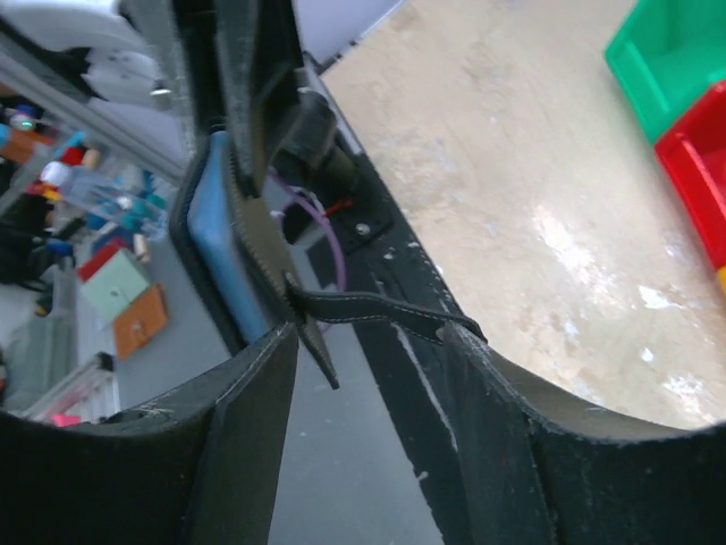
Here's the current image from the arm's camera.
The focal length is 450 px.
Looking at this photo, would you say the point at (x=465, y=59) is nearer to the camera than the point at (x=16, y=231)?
yep

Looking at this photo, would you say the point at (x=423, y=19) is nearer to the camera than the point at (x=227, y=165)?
nope

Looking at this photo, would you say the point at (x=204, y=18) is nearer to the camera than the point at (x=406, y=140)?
yep

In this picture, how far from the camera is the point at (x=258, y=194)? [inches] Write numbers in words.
seven inches

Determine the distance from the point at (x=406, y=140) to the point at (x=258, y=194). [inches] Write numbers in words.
sixteen inches

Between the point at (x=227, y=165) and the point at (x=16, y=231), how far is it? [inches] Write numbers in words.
seventy-four inches

